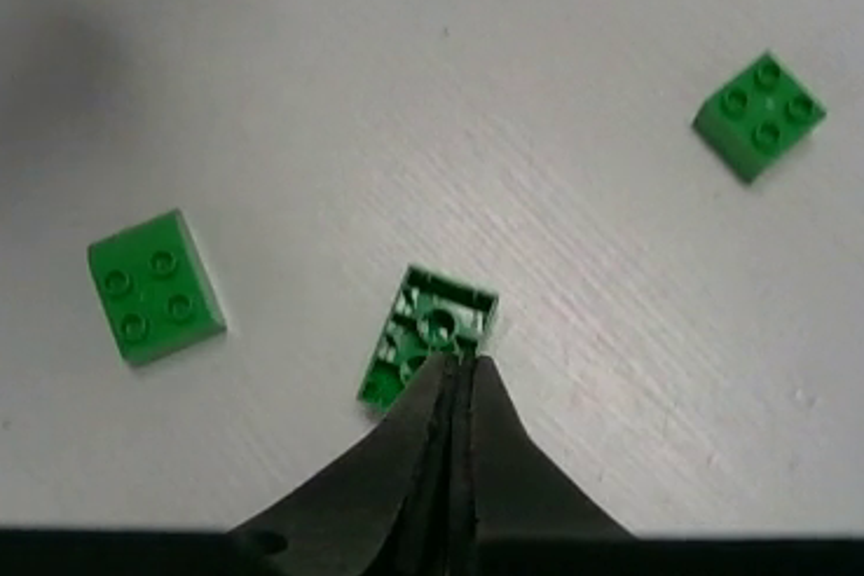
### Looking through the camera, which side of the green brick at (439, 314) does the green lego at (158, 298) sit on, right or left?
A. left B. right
A

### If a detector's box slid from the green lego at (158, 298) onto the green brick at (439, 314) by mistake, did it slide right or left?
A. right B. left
A

